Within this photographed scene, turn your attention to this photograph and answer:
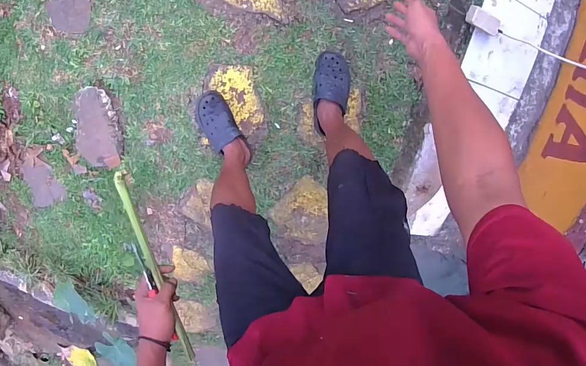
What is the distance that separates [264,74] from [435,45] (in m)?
0.749

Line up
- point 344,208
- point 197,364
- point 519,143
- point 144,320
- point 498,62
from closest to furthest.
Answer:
1. point 144,320
2. point 344,208
3. point 498,62
4. point 519,143
5. point 197,364

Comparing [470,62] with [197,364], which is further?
[197,364]

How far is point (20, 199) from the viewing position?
1513mm

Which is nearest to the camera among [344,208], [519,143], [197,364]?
[344,208]

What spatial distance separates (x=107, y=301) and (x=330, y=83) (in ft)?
5.118

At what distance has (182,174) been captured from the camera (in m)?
1.307

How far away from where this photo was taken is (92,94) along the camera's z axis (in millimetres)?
1173

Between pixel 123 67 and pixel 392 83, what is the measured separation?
951 mm

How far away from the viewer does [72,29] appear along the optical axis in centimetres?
107.0

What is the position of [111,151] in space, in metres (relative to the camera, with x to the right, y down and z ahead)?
(-0.705, -0.110, 1.312)

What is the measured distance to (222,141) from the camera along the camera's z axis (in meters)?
1.131

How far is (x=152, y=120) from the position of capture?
1.223 metres

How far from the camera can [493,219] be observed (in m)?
0.296

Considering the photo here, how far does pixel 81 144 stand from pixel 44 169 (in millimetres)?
361

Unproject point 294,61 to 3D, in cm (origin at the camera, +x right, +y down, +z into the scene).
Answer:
(0.8, -39.1, 114.1)

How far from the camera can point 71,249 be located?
5.598 feet

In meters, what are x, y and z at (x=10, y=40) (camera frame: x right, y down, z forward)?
(-1.105, -0.516, 1.039)

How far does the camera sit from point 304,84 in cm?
118.2

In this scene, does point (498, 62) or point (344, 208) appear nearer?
point (344, 208)

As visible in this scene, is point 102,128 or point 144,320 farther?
point 102,128

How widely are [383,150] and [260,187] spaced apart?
1.555 feet

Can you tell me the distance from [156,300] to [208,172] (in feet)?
2.620
